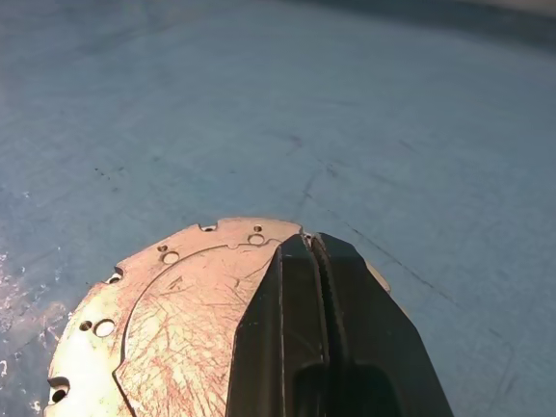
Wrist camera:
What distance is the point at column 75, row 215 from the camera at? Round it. 21 cm
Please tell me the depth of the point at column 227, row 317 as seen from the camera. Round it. 10 cm
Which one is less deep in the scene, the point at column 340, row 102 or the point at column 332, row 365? The point at column 332, row 365
